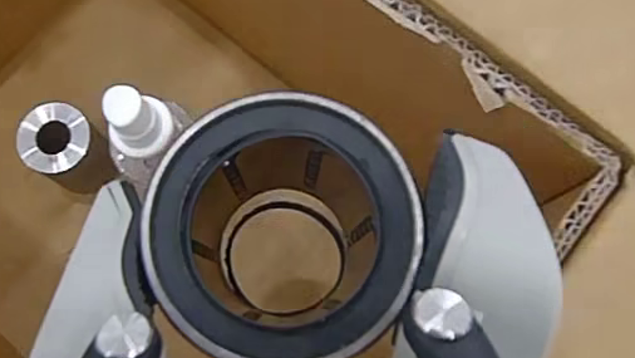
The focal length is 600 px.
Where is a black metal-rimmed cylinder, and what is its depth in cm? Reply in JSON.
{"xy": [280, 234], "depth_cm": 33.8}
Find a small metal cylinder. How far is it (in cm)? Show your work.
Location: (57, 141)
Endpoints: (37, 172), (92, 127)
Size in the image = √((92 - 37)² + (172 - 127)²) = 71 px
Real size ≈ 3.6 cm
Distance from the camera = focal length · real size / size in the image = 600 · 3.6 / 71 = 30.4 cm
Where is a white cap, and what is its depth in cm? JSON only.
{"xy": [141, 123], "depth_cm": 22.1}
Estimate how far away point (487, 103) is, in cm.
20.5
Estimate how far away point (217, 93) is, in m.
0.361
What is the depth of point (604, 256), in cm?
18.1
